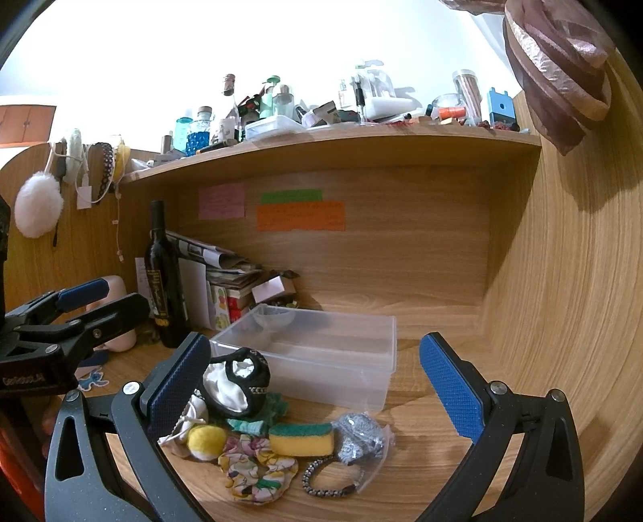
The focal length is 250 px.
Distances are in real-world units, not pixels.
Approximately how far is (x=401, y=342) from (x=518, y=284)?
24.4cm

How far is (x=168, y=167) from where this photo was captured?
0.339 metres

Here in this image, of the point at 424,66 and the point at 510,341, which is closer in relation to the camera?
the point at 510,341

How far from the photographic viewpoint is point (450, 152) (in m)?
0.307

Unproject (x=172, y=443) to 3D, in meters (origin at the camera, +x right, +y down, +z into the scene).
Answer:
(-0.153, 0.192, 0.180)

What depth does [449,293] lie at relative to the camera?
18.28 inches

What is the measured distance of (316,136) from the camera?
27.8cm

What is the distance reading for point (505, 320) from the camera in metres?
0.324

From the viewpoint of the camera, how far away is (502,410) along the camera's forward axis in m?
0.049

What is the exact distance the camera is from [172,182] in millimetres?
481

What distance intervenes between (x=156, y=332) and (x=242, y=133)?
445 millimetres

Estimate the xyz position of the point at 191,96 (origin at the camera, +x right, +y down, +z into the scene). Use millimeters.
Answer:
(-365, -497, 533)

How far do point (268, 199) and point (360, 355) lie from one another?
374 millimetres

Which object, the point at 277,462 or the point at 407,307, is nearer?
the point at 277,462

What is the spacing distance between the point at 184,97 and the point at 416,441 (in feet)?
3.047

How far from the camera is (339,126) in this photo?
268 mm

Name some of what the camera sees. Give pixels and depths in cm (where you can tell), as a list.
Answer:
- beaded bracelet (332, 480)
- floral scrunchie (257, 470): 17.6 cm
- dark wine bottle (165, 277): 39.4 cm
- black-and-white cloth (237, 382): 24.4 cm
- clear plastic bin (322, 349)
- yellow ball (207, 440): 18.5 cm

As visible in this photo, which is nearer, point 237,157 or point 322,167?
point 237,157
